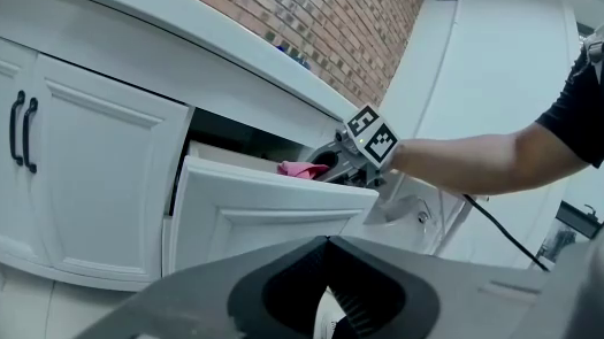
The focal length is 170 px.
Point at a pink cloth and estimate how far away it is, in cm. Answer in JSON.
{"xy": [299, 169], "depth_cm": 26.6}
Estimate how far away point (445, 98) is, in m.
1.030
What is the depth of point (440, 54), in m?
1.109
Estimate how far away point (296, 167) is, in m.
0.268
